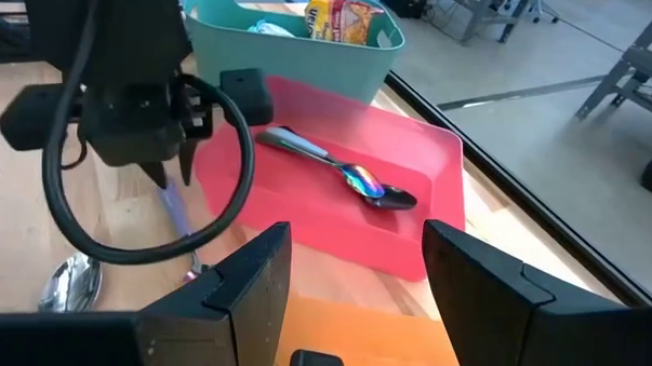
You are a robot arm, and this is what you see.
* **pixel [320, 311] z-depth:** 244 mm.
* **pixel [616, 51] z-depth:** 3688 mm.
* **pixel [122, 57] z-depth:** 165 mm.
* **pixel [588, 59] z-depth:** 3506 mm.
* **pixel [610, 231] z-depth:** 1770 mm.
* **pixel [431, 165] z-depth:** 437 mm.
